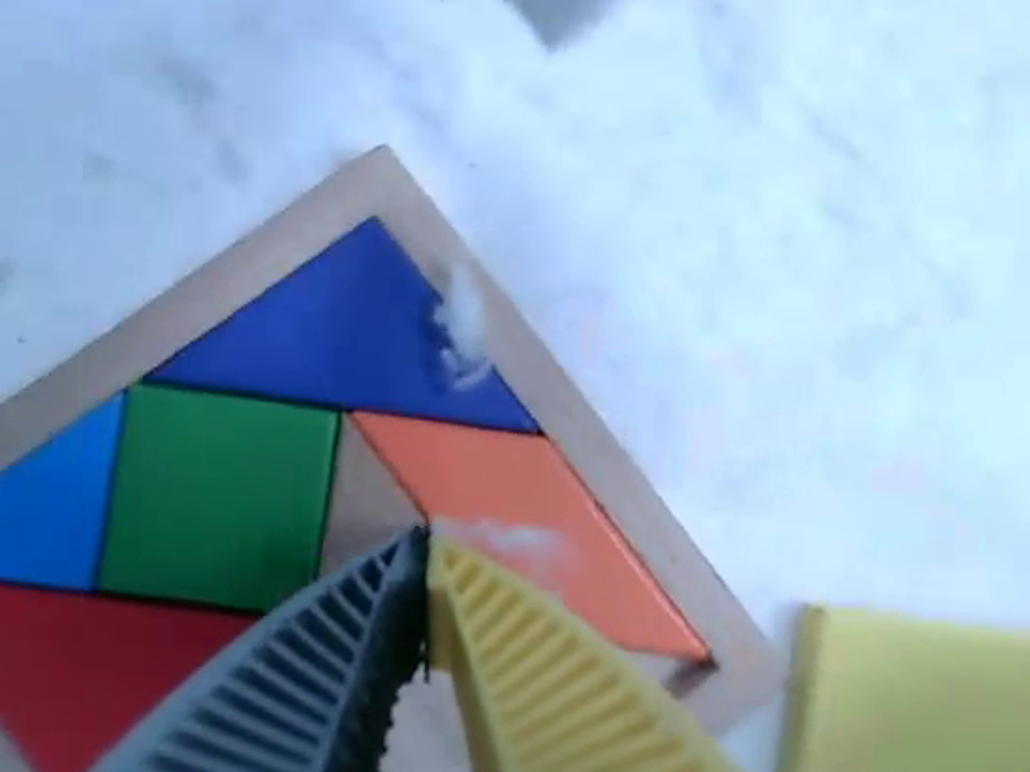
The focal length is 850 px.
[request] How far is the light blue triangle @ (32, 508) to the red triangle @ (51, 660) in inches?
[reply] I'd say 1.0 inches.
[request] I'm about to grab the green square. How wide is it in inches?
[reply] Close to 1.5 inches.
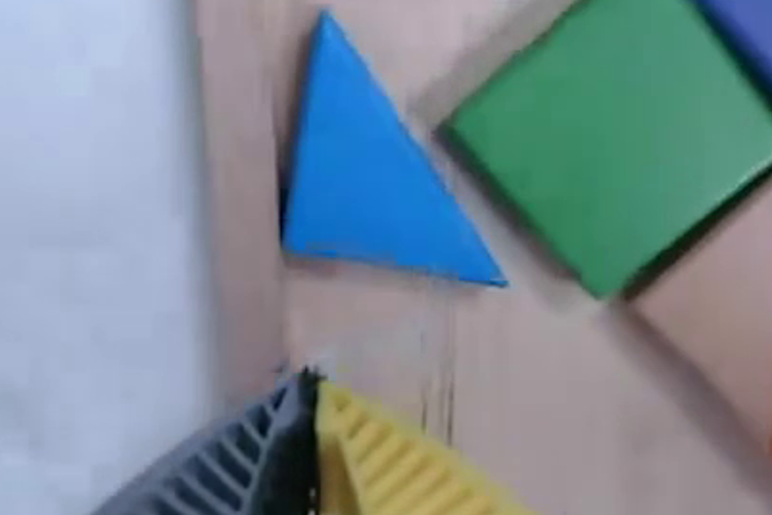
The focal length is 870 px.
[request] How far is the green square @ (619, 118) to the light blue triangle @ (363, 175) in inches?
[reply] I'd say 1.4 inches.
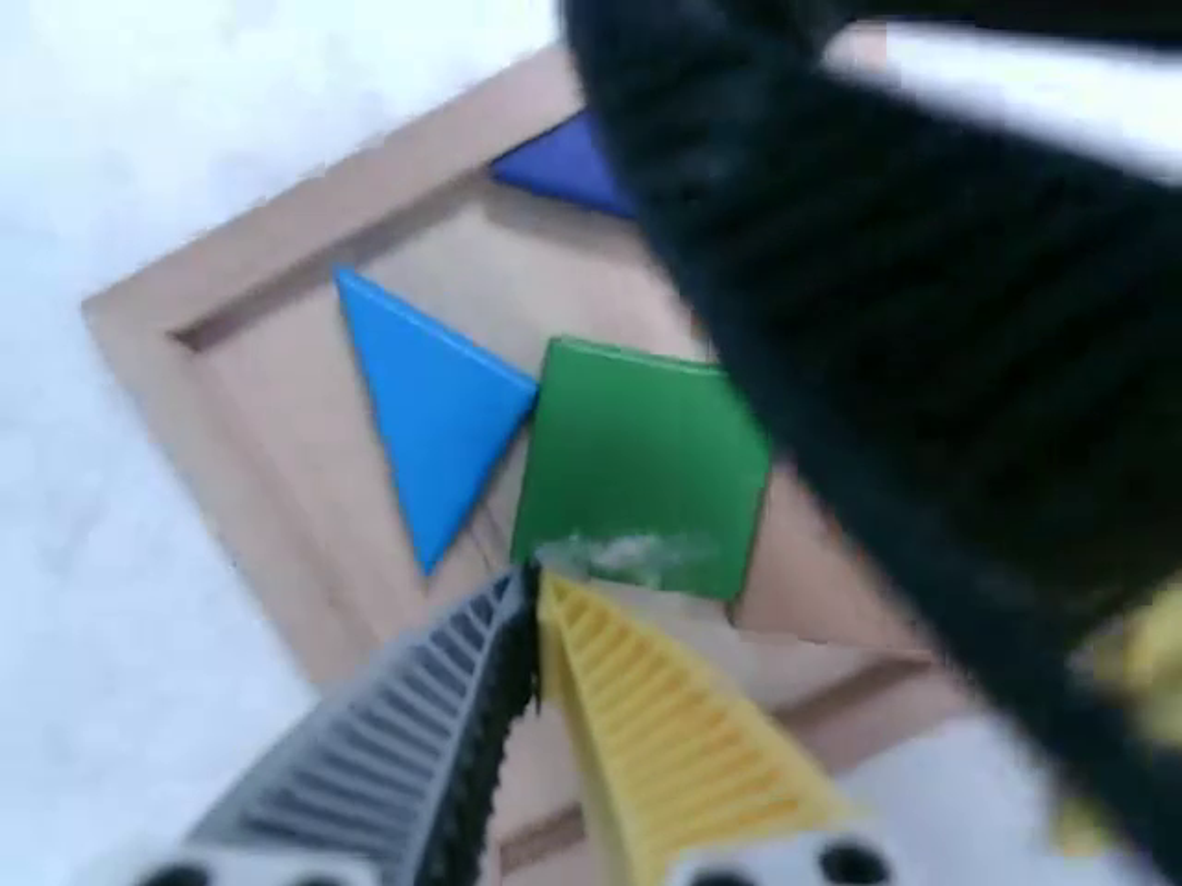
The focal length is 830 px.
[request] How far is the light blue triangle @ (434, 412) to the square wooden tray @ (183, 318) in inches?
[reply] I'd say 1.5 inches.
